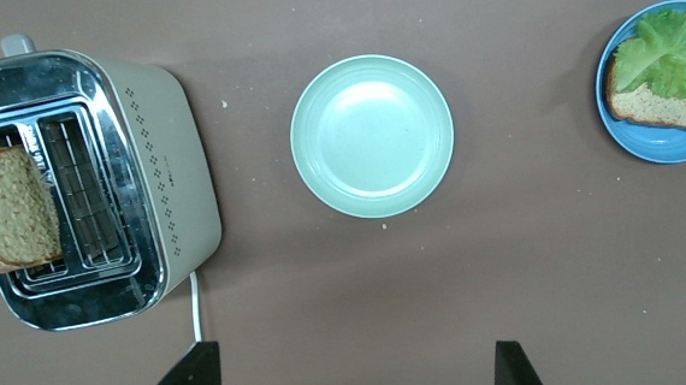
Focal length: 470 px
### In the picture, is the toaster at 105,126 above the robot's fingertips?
Yes

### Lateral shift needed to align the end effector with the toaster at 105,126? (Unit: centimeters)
Left: 23.8 centimetres

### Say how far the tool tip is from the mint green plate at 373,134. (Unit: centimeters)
43.4 centimetres

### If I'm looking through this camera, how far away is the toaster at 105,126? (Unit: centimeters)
40.4 centimetres

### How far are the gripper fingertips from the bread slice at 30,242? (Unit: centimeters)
39.1 centimetres

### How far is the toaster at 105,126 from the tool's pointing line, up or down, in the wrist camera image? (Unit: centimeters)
Up: 8.3 centimetres

